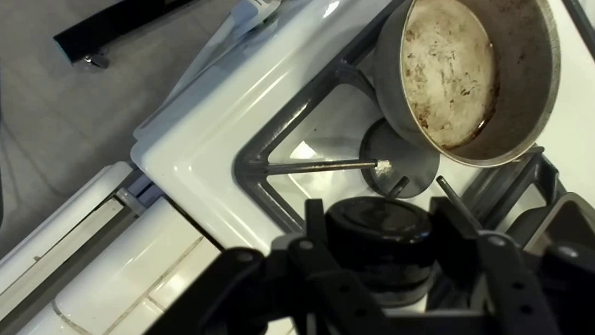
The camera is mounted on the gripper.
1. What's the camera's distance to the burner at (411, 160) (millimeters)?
around 375 mm
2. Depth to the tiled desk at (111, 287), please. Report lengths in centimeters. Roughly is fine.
around 29 cm
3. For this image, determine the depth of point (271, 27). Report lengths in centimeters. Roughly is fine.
around 36 cm
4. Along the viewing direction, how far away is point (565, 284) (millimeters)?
around 111 mm
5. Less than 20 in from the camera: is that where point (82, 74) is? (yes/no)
no
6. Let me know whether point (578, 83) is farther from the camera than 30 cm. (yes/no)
yes
